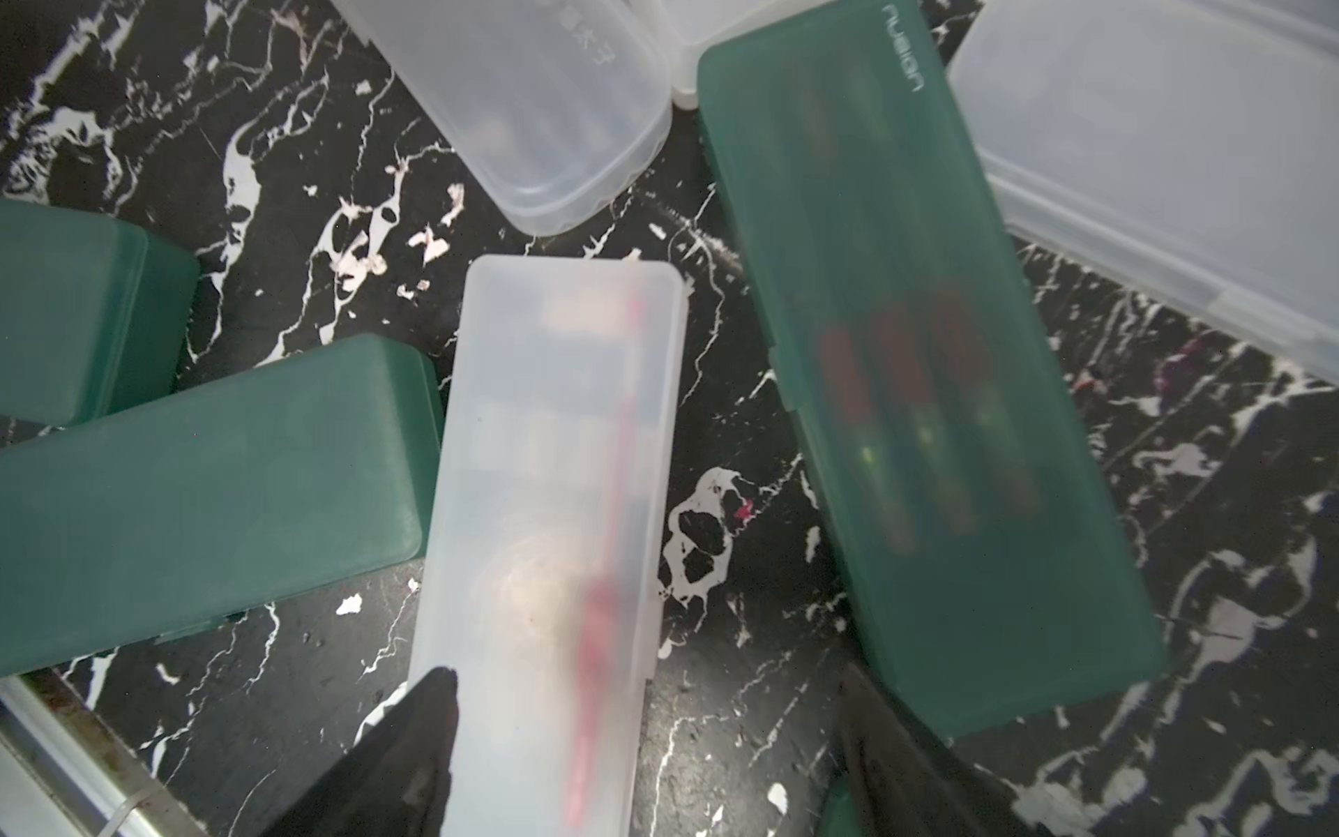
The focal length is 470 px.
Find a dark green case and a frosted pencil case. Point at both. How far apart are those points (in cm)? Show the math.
Dark green case: at (928, 362), depth ≈ 13.7 cm
Frosted pencil case: at (551, 472), depth ≈ 13.5 cm
Gap in the image plane ≈ 11.4 cm
Depth gap = 13.7 - 13.5 = 0.2 cm
Distance = √(gap in the image plane² + depth gap²) = √(11.4² + 0.2²) = 11.4 cm
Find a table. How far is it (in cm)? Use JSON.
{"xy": [180, 146], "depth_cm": 18.7}
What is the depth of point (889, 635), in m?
0.129
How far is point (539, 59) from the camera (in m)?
0.165
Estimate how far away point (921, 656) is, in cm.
12.7
